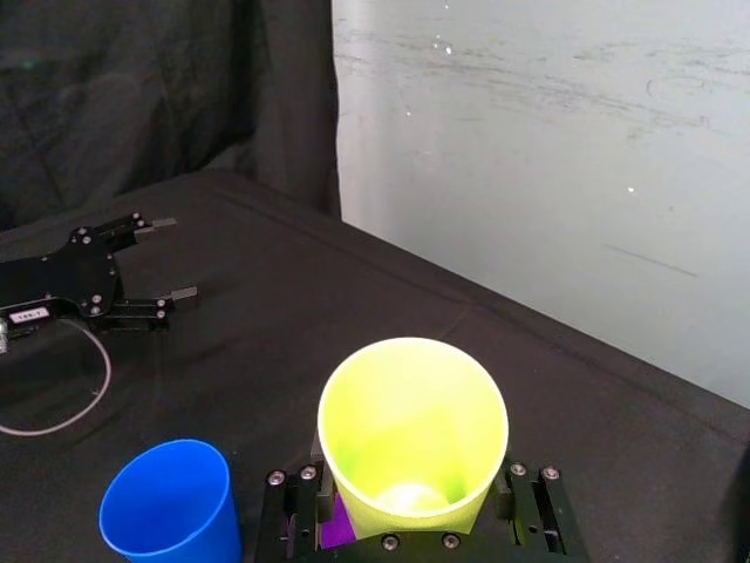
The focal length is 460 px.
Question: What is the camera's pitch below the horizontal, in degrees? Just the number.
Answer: 35

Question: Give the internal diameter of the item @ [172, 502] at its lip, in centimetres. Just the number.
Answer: 6

